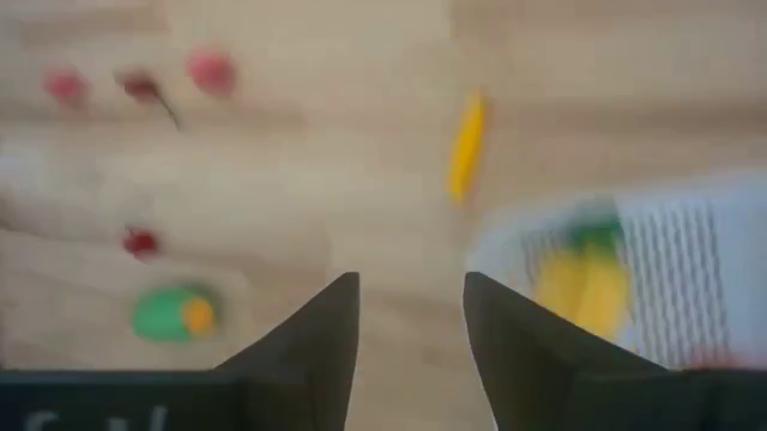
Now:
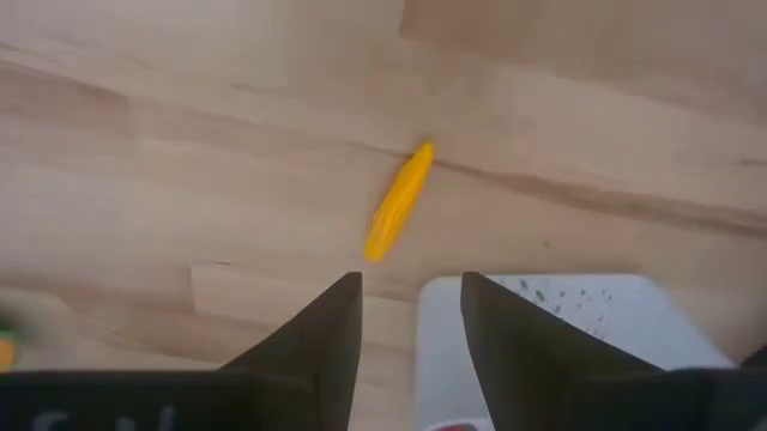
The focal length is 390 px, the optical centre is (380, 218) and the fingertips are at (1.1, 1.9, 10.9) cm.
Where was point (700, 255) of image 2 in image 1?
out of view
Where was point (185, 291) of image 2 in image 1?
[322, 255]
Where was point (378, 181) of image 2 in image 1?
[449, 135]
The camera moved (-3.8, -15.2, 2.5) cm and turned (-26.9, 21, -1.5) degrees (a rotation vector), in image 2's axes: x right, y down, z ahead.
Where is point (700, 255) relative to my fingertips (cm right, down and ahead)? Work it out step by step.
Same point in image 1: out of view, so can't triangulate
Estimated depth: about 20.1 cm
Right of the camera: about 16.7 cm
Down from the camera: about 2.0 cm
From the fingertips = (right, down, depth) - fingertips = (16.7, 2.0, 20.1) - (1.1, 1.9, 10.9) = (15.6, 0.1, 9.2) cm
Would the fingertips close on that exact spot? no
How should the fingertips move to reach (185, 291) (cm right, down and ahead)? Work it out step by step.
Same point in image 1: (322, 255)
Lens distortion: small
With the camera's turn undone = (322, 255) rotated by (26.9, -21, 1.5) degrees = (147, 49)
Shift in y = 49 - 291 = -242 px
Pixels from centre = 49 - 218 = -169 px
Depth = (focal length * move down - pixels from centre * move ahead) / shift = (390 * (-15.2) - (-169) * 2.5) / (-242) = (-5928 - (-422.5)) / (-242) = -5505.5 / (-242) = 22.8 cm
Right of the camera = (x - centre x) * depth / focal length = (185 - 380) * 22.8 / 390 = -11.4 cm
Down from the camera = (y - centre y) * depth / focal length = (291 - 218) * 22.8 / 390 = 4.3 cm
From the fingertips = (right, down, depth) - fingertips = (-11.4, 4.3, 22.8) - (1.1, 1.9, 10.9) = (-12.5, 2.4, 11.9) cm
Would the fingertips close on that exact spot? no
